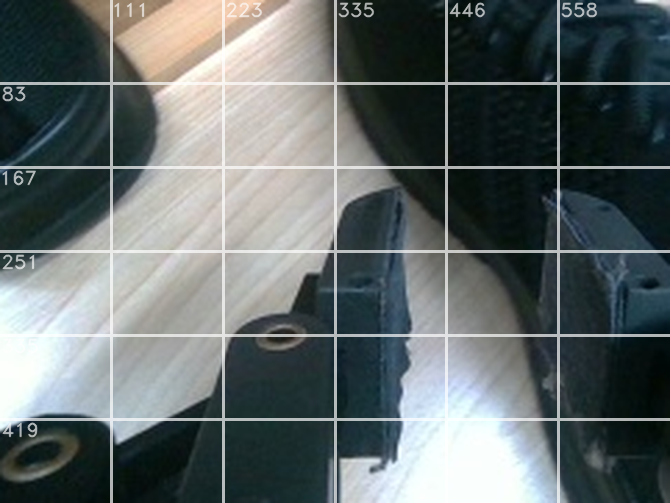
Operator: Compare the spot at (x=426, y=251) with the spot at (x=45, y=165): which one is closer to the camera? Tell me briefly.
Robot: That would be the spot at (x=45, y=165).
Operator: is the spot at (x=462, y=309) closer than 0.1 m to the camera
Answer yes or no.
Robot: No
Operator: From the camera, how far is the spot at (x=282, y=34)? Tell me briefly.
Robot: 0.23 m, roughly.
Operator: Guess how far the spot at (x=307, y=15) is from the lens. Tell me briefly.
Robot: I'd estimate 0.23 m.
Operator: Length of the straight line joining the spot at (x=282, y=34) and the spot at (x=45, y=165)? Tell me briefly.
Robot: About 0.10 m apart.
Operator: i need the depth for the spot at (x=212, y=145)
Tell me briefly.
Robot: Roughly 0.22 m.
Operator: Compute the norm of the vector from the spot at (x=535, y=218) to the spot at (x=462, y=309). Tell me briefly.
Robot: Roughly 0.06 m.
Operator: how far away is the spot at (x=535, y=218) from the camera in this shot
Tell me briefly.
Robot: 0.16 m or so.
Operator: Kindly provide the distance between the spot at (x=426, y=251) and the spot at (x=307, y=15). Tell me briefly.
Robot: approx 0.10 m
